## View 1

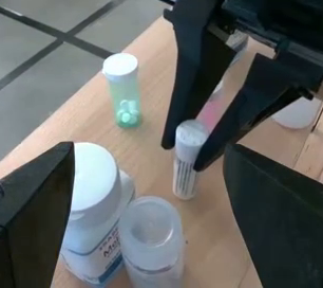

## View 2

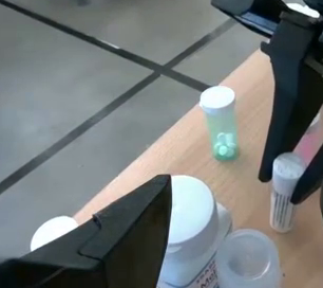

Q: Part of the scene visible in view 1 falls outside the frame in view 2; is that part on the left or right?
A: Right
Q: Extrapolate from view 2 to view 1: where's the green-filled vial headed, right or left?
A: Left
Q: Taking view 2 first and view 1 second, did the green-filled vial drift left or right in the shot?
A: Left
